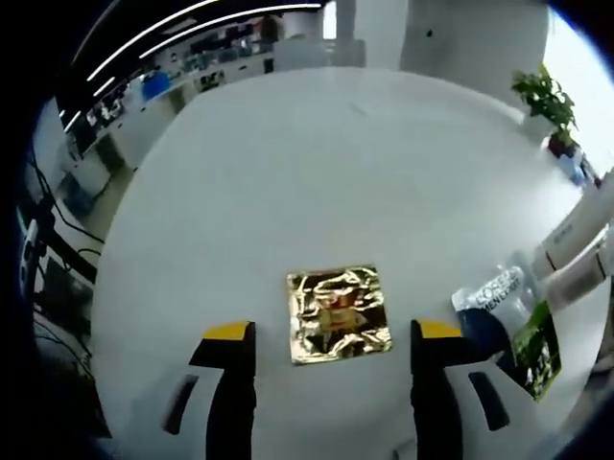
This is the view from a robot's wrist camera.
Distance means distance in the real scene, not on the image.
The straight-line distance between the spot at (205, 101) and the spot at (187, 88) is 248 cm.
The distance between the lens and the spot at (389, 363) is 11 cm.
The spot at (278, 235) appears at a camera distance of 16 cm.
From the lens, the spot at (187, 88) is about 168 cm away.
The estimated depth of the spot at (307, 244) from the camera is 16 cm.
